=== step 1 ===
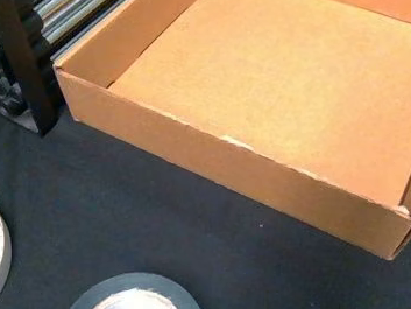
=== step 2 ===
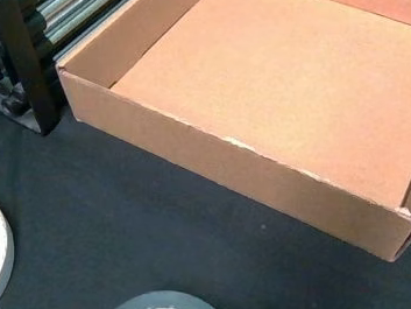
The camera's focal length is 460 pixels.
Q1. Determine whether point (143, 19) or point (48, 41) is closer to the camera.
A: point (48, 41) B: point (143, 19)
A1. A

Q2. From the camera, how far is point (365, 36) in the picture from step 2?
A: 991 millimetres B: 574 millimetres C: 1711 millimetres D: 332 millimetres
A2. D

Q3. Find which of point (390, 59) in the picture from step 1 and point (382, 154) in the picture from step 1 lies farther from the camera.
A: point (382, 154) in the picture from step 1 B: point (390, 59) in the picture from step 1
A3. B

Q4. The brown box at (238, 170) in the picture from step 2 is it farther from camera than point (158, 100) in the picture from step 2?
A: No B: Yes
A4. A

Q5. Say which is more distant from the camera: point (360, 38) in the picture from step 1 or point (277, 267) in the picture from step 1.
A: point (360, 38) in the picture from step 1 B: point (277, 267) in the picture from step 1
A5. A

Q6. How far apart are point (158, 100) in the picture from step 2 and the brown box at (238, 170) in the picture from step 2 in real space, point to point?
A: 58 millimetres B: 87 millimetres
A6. B

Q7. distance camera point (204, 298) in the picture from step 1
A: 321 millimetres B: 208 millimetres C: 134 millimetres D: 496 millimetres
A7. B

